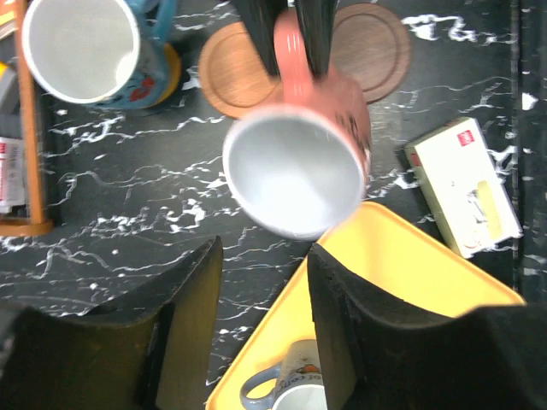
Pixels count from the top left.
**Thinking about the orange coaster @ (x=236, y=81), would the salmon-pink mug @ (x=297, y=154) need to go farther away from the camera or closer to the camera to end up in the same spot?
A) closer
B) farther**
B) farther

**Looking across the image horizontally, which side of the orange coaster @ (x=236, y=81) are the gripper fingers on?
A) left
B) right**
B) right

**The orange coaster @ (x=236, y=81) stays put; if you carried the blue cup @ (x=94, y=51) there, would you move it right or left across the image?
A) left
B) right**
B) right

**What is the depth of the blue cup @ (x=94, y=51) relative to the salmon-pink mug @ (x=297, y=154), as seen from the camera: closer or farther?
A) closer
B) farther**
B) farther

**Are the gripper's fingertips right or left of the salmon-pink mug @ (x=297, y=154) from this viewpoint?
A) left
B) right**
A) left

